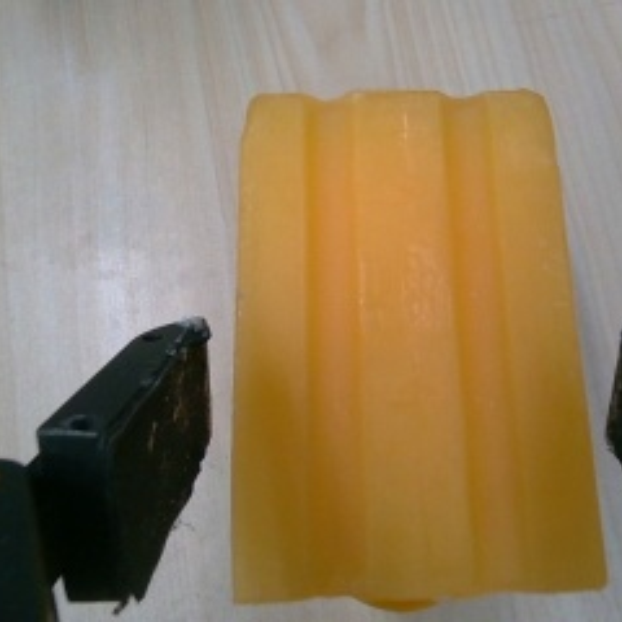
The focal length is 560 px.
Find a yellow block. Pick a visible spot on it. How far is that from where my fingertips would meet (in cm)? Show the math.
Where the fingertips would meet: at (398, 354), depth ≈ 11.2 cm
Yellow block: at (415, 340), depth ≈ 11.3 cm
Ahead = object depth - fingertip depth = 11.3 - 11.2 = 0.1 cm
Right of the fingertips ≈ 0.4 cm
Down from the fingertips ≈ -0.3 cm
Distance = √(ahead² + right² + down²) = √(0.1² + 0.4² + (-0.3)²) = 0.5 cm
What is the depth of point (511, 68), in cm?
22.4
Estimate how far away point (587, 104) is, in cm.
22.0
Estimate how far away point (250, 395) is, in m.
0.112
